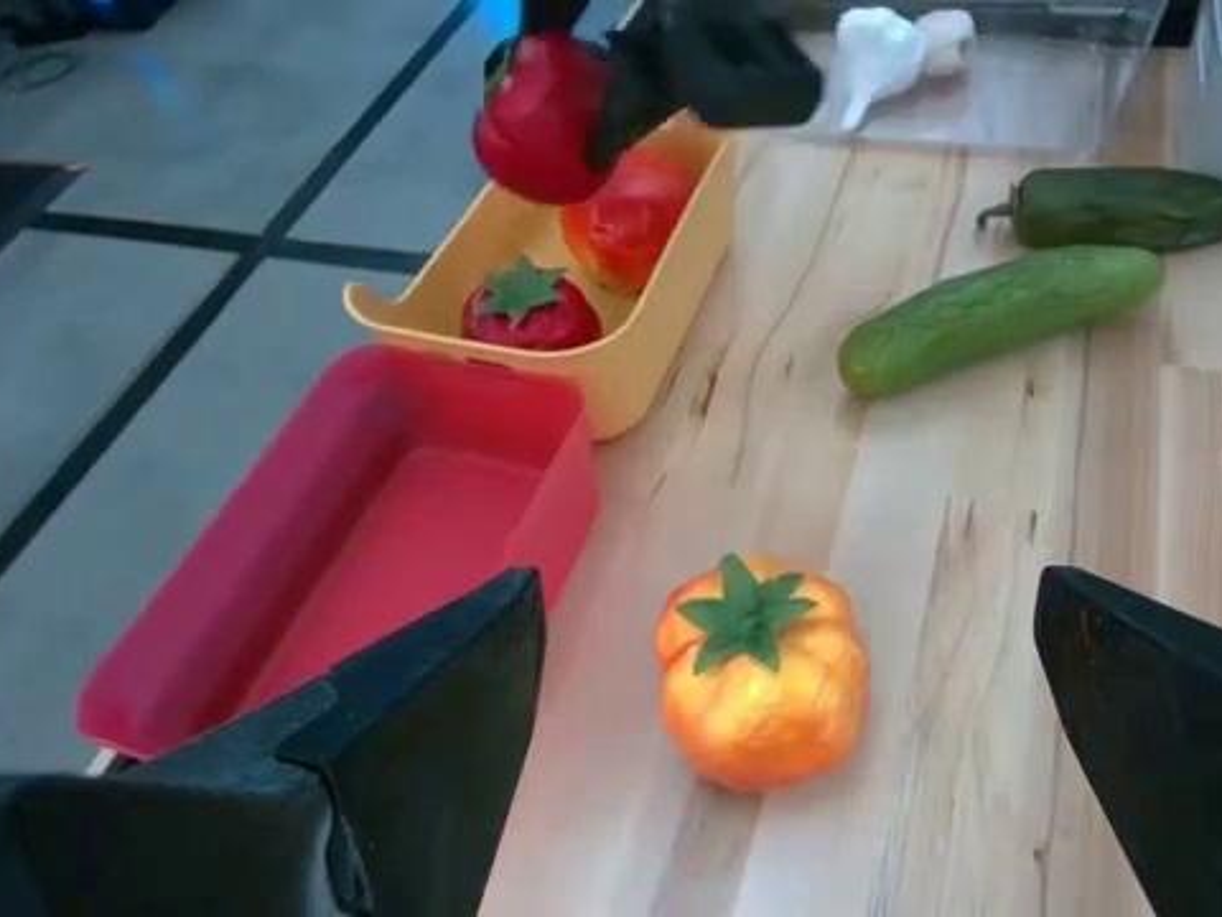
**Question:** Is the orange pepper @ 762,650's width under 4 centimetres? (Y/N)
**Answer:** N.

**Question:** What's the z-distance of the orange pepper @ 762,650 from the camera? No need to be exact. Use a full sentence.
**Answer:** The orange pepper @ 762,650 appears at a camera distance of 27 centimetres.

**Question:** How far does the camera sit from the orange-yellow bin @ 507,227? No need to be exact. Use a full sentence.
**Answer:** The camera sees the orange-yellow bin @ 507,227 at a depth of 47 centimetres.

